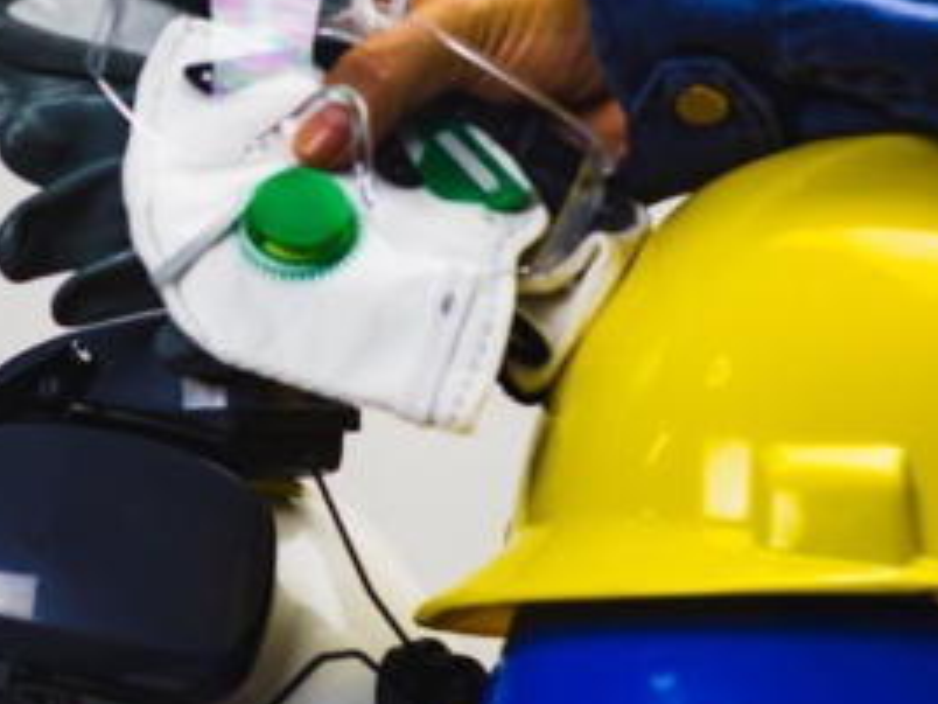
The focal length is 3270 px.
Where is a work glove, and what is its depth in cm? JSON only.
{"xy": [64, 96], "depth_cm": 101.7}
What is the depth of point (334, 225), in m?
0.918
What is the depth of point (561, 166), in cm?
95.6
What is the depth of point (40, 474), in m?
0.952
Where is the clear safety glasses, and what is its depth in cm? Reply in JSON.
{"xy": [285, 92], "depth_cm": 95.6}
